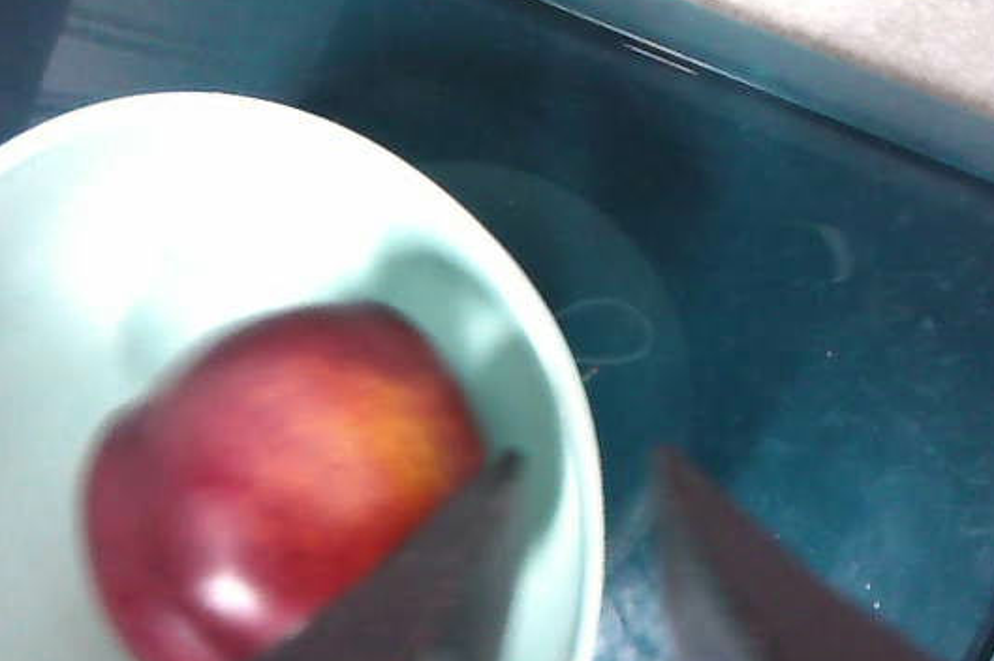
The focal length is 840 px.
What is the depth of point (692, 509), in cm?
10.0
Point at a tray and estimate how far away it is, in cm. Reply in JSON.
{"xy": [814, 297], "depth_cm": 15.6}
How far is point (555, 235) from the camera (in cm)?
16.4
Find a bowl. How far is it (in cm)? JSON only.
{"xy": [81, 201], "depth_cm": 12.6}
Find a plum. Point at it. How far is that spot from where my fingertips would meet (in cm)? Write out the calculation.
Where the fingertips would meet: at (591, 476), depth ≈ 12.3 cm
Plum: at (279, 474), depth ≈ 11.4 cm
Ahead = object depth − fingertip depth = 11.4 − 12.3 = -0.9 cm
Right of the fingertips ≈ -4.2 cm
Down from the fingertips ≈ -0.3 cm
Straight-line distance = √(ahead² + right² + down²) = √((-0.9)² + (-4.2)² + (-0.3)²) = 4.3 cm
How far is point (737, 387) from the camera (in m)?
0.16
